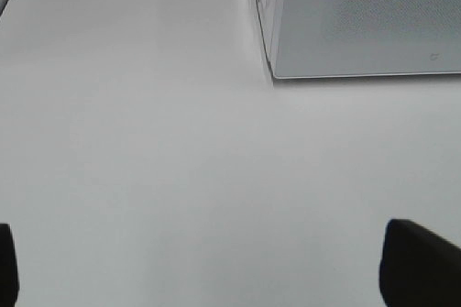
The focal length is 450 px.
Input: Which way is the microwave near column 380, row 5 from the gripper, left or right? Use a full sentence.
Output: Relative to my fingers, the microwave near column 380, row 5 is on my right.
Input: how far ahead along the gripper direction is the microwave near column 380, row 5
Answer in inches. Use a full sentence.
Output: The remaining forward travel before the fingers are even with the microwave near column 380, row 5 is 13.6 in.
